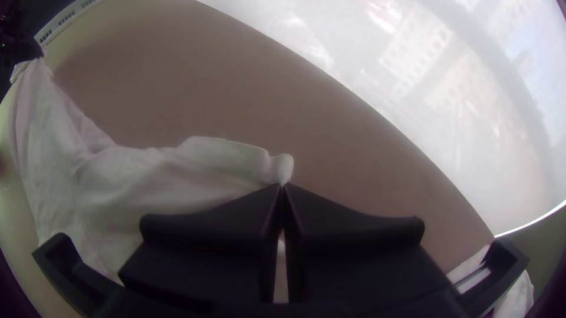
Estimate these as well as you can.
Prompt: Please determine how far apart the spot at column 298, row 152 and the spot at column 288, row 82 are. (Unit: centimetres) Use a full sentence.
Response: As the crow flies, the spot at column 298, row 152 to the spot at column 288, row 82 is 9.3 cm.

Prompt: Let me know the depth of the spot at column 313, row 181. (Unit: centimetres) Use a full sentence.
Response: Judging by eye, the spot at column 313, row 181 is 18.9 cm from the camera.

Prompt: Are the camera and the spot at column 288, row 82 separated by more than 60 cm? Answer yes or no.
Response: No

Prompt: How much distance separates the camera from the spot at column 171, row 66 in centimetres? Use a full sentence.
Response: The range from the camera to the spot at column 171, row 66 is 22.6 cm.

Prompt: I want to know how far the spot at column 164, row 145 is from the spot at column 313, row 181. (Unit: centimetres) Use a full sentence.
Response: As the crow flies, the spot at column 164, row 145 to the spot at column 313, row 181 is 15.0 cm.

Prompt: Of the two, the spot at column 364, row 117 and the spot at column 164, row 145, which is closest to the camera? Use a full sentence.
Response: The spot at column 364, row 117 and the spot at column 164, row 145 differ in depth, and the closer of them is the spot at column 164, row 145.

Prompt: How far away does the spot at column 403, row 175 sit from the point where this was shot in centimetres? Use a full sentence.
Response: The spot at column 403, row 175 lies at roughly 21.2 cm from the camera.

Prompt: What depth would a depth sensor at the camera report for the spot at column 298, row 152 in centimetres? Use a full sentence.
Response: In camera coordinates, the spot at column 298, row 152 has a depth of 20.1 cm.

